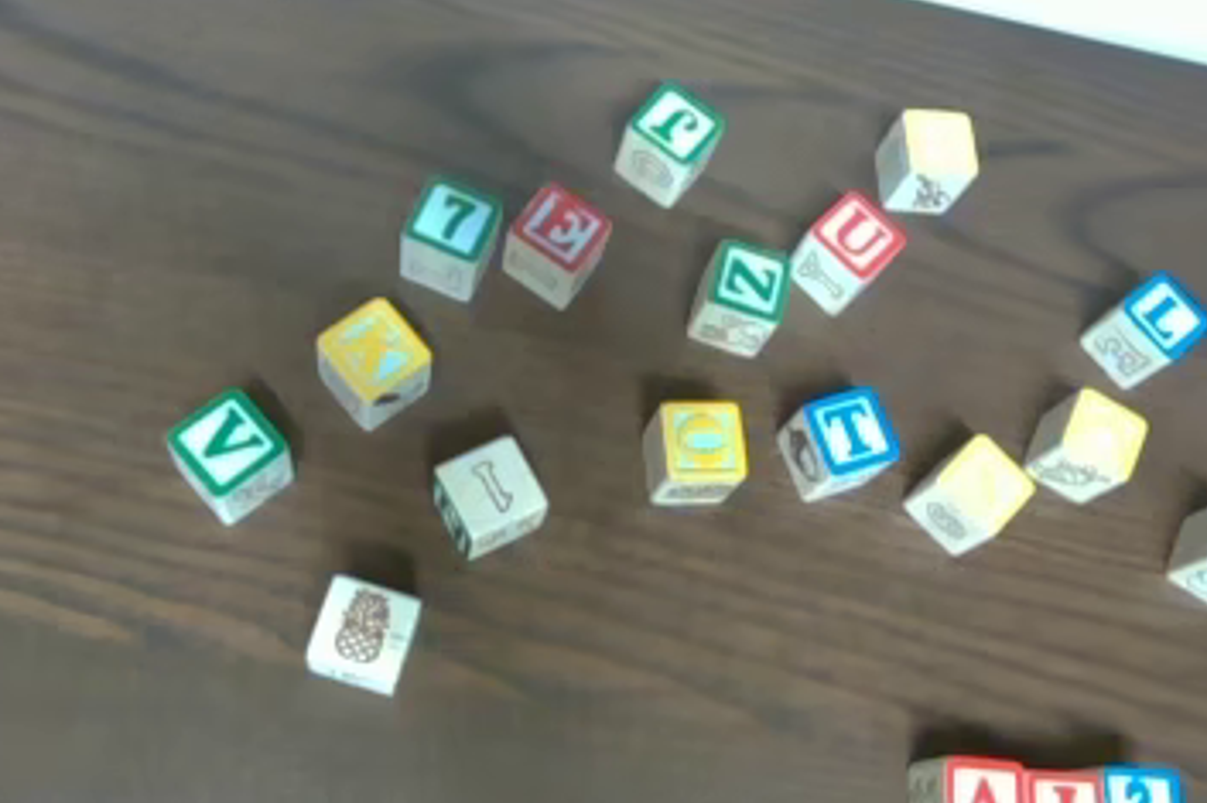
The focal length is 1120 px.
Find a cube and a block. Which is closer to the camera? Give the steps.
Cube: at (668, 141), depth ≈ 43.7 cm
Block: at (227, 445), depth ≈ 37.3 cm
Compare the depths: 37.3 < 43.7
Answer: block
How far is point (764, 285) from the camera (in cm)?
42.4
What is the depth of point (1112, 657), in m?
0.437
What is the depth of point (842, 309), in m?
0.462
